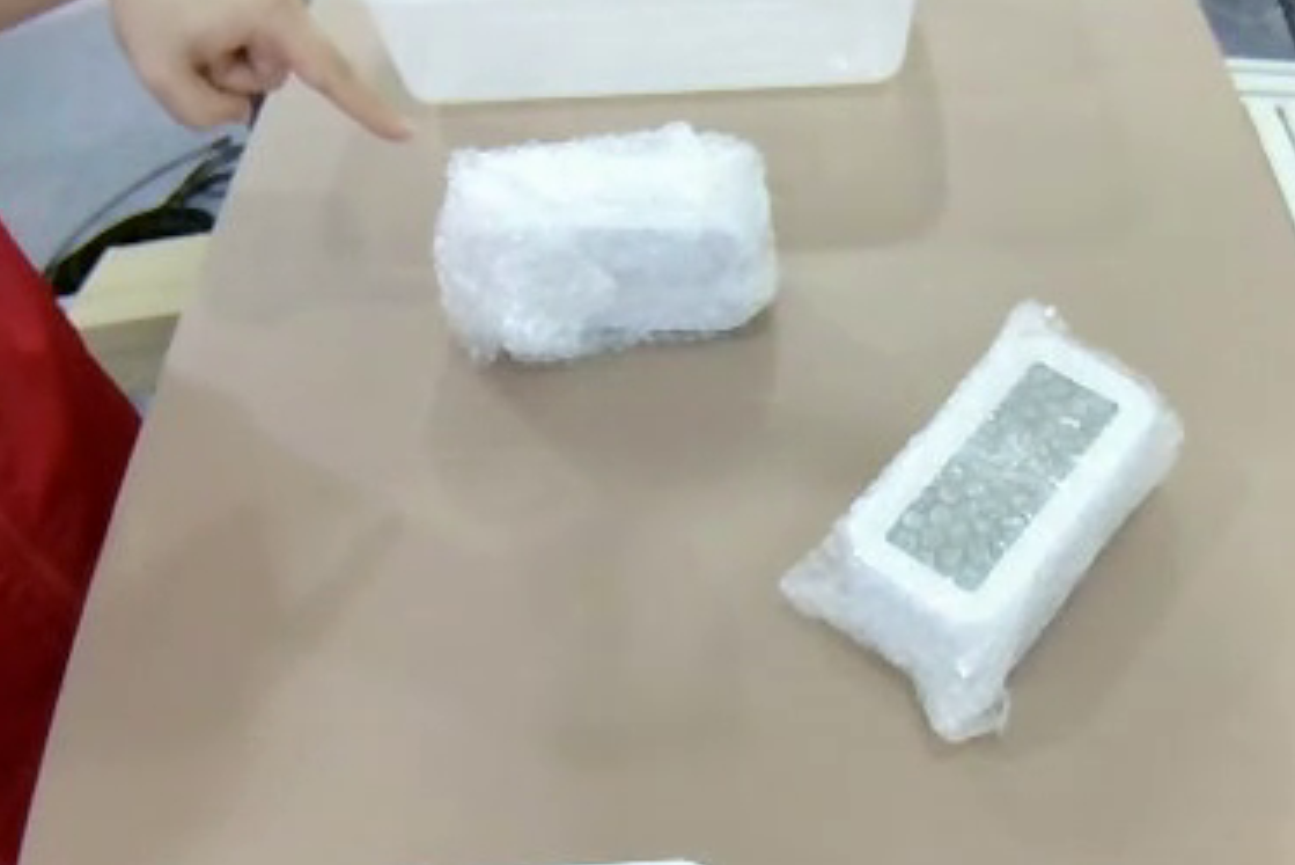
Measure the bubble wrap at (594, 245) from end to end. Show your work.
Physical span ~ 14.8 cm
Opposite edges: (439, 264), (770, 225)
Span in pixels = sqrt((770 - 439)**2 + (264 - 225)**2) = 333 px
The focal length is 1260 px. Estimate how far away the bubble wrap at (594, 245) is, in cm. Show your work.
Depth = focal length * physical span / span in pixels = 1260 * 14.8 / 333 = 56.0 cm
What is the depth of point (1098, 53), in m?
0.687
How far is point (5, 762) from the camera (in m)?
0.612
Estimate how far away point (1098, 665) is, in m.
0.486
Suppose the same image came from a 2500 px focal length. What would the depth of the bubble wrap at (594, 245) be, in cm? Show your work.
Depth = focal length * physical span / span in pixels = 2500 * 14.8 / 333 = 111.1 cm
